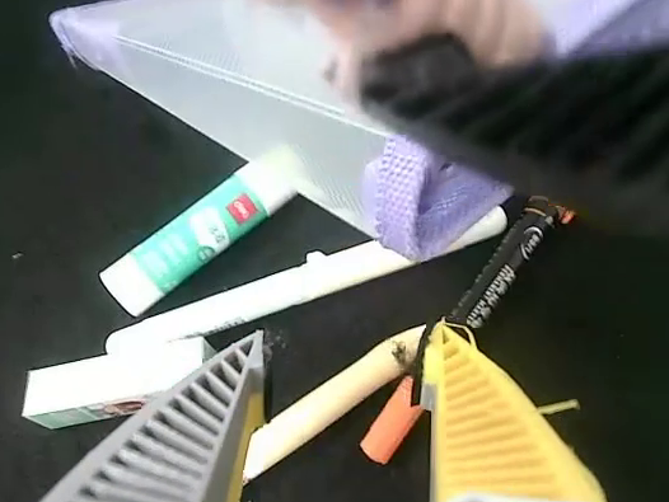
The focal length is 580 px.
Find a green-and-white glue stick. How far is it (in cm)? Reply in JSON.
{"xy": [197, 230], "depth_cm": 23.0}
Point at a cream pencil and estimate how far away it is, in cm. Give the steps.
Pixel: (332, 397)
Opposite edges: (321, 387), (341, 416)
Span in pixels = √((341 − 321)² + (416 − 387)²) = 35 px
Actual span ≈ 1.1 cm
Distance = focal length × actual span ÷ span in pixels = 580 × 1.1 ÷ 35 = 18.2 cm
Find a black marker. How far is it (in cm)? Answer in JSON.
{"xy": [504, 275], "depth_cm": 20.2}
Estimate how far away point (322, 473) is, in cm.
18.8
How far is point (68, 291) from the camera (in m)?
0.249
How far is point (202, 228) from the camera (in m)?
0.230
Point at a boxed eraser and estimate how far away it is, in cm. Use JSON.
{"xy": [104, 384], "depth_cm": 20.5}
